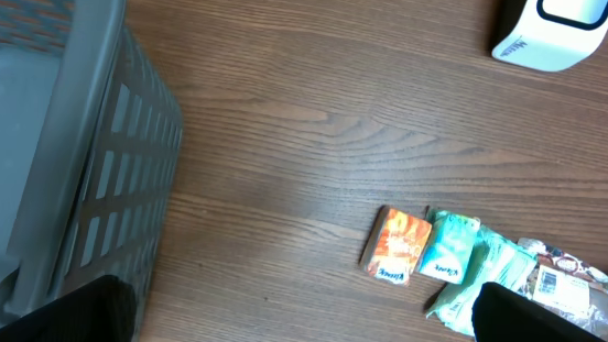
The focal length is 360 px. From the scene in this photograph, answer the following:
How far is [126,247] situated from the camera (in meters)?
0.251

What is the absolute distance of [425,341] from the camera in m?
0.409

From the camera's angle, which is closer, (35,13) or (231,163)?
(35,13)

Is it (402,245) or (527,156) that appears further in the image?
(527,156)

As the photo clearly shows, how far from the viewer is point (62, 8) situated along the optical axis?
26.9 centimetres

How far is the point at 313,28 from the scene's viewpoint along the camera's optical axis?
410 mm

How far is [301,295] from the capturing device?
0.402 metres

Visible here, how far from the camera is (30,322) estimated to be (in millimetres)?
66

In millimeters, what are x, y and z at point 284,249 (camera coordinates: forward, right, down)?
(402, -22, 88)

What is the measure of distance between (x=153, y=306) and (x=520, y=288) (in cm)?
39.8

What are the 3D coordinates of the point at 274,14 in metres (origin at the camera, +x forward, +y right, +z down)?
(0.408, -0.034, -0.179)

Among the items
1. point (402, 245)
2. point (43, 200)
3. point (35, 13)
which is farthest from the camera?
point (402, 245)

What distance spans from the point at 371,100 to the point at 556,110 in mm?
222

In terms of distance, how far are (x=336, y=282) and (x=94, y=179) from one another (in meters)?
0.298

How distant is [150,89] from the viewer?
23.5 cm

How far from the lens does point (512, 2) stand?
0.400 meters

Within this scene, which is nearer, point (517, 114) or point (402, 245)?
point (402, 245)

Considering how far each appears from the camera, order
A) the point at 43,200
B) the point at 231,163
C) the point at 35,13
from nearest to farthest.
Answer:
1. the point at 43,200
2. the point at 35,13
3. the point at 231,163

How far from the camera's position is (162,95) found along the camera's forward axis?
0.270 meters

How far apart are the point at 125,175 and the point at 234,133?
0.633 ft

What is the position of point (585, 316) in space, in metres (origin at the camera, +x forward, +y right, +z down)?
(0.374, 0.295, 0.153)

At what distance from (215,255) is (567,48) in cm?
43.1

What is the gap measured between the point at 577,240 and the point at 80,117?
50.9 cm
